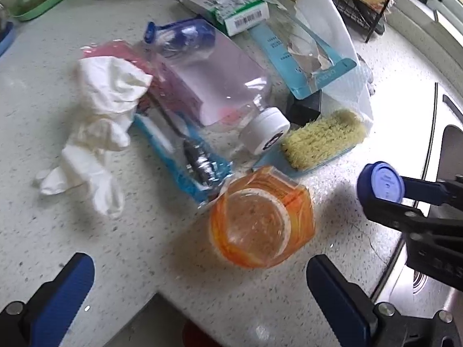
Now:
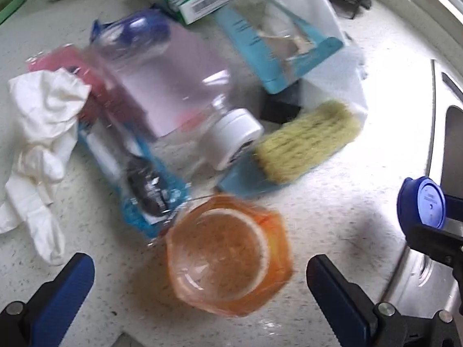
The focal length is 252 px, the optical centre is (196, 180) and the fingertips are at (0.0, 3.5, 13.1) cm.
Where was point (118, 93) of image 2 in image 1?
[170, 86]
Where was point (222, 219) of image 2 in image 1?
[255, 194]
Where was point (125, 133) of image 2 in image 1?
[177, 118]
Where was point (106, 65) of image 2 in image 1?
[163, 60]
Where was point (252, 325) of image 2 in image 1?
[272, 288]
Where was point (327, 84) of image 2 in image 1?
[341, 96]
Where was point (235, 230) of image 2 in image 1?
[264, 206]
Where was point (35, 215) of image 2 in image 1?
[97, 175]
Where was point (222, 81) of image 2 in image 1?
[260, 86]
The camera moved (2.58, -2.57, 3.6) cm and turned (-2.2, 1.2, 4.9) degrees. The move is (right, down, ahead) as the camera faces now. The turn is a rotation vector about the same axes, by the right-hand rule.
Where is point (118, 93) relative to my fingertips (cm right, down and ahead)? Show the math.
Same point in image 1: (170, 86)
Lens distortion: too large to triangulate
Depth ≈ 16.7 cm
Right of the camera ≈ -5.6 cm
Down from the camera ≈ -6.2 cm
From the fingertips = (right, down, depth) - fingertips = (-5.6, -6.2, 16.7) - (0.0, 3.5, 13.1) = (-5.6, -9.7, 3.6) cm
Would closing now pinch that exact spot? no
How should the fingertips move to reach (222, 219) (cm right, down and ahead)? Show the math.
Same point in image 1: (255, 194)
Lens distortion: small
With the camera's turn undone = (255, 194) rotated by (2.2, -1.2, -4.9) degrees = (250, 179)
Shift in y = 179 - 219 = -40 px
Pixels from centre = 179 - 180 = -1 px
Depth = (focal length × move down - pixels from centre × move ahead) / shift = (252 × (-2.57) - (-1) × 3.6) / (-40) = (-647.64 - (-3.6)) / (-40) = -644.04 / (-40) = 16.1 cm
Right of the camera = (x - centre x) × depth / focal length = (222 - 196) × 16.1 / 252 = 1.7 cm
Down from the camera = (y - centre y) × depth / focal length = (219 - 180) × 16.1 / 252 = 2.5 cm
From the fingertips = (right, down, depth) - fingertips = (1.7, 2.5, 16.1) - (0.0, 3.5, 13.1) = (1.7, -1.0, 3.0) cm
Would closing now pinch that exact spot? no
